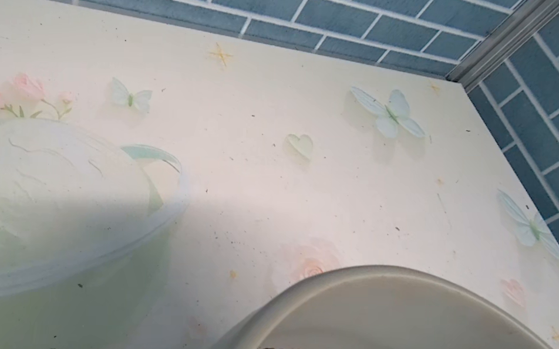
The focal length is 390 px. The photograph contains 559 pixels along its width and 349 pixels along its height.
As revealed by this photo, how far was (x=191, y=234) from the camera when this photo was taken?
32.4 cm

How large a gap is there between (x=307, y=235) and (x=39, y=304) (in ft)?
0.834

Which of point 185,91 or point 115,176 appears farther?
point 185,91

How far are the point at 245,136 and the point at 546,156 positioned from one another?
1.617ft

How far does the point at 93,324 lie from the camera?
0.235 meters

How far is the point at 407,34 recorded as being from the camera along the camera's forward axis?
69.5cm

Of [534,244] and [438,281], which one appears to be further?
[534,244]

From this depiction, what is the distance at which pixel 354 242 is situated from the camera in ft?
1.415

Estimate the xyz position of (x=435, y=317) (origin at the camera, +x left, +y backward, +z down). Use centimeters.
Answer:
(-5.9, -17.2, 5.4)

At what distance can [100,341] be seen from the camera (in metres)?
0.232

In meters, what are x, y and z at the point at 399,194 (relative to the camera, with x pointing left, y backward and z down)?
(-0.130, -0.522, 0.029)

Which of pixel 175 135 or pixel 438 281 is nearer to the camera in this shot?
pixel 438 281

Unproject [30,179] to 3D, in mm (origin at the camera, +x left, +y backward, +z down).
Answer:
(189, -271, 0)

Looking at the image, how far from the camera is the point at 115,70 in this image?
387 mm

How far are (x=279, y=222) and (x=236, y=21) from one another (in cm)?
27.8

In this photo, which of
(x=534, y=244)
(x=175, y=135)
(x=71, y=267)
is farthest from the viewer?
(x=534, y=244)

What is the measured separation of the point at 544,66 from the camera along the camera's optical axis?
2.419ft

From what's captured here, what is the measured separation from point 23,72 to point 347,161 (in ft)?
1.152

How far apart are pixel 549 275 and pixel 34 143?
24.77 inches

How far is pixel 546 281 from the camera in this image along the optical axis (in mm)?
588

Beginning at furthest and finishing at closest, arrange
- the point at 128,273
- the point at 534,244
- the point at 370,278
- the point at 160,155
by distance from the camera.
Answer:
1. the point at 534,244
2. the point at 160,155
3. the point at 128,273
4. the point at 370,278

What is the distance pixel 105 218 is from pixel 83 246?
0.030m

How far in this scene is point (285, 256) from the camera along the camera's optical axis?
1.210 feet
